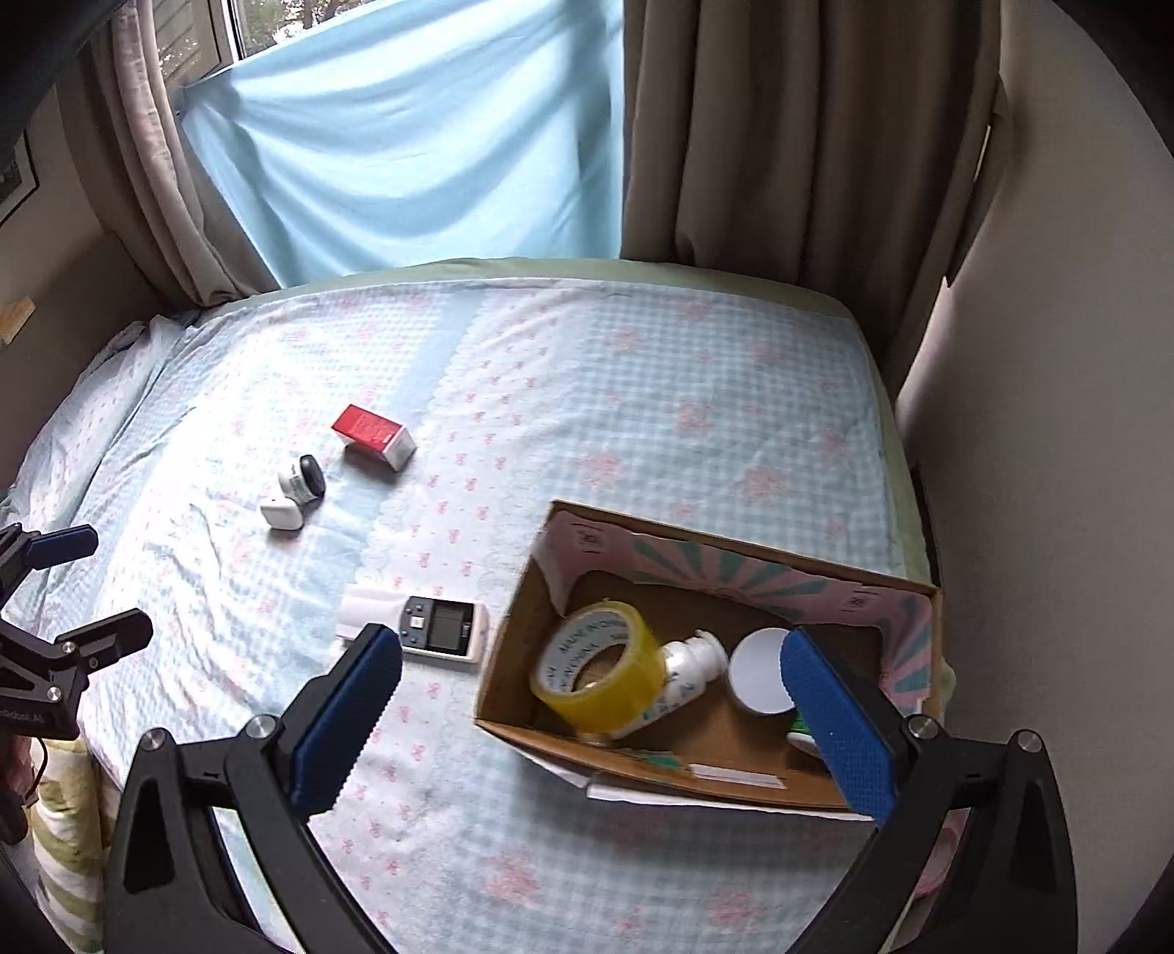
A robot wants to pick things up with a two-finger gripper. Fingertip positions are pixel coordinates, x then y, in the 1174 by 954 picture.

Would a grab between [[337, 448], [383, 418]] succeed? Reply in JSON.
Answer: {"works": true}

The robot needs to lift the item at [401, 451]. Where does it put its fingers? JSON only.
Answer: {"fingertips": [[351, 467], [395, 415]]}

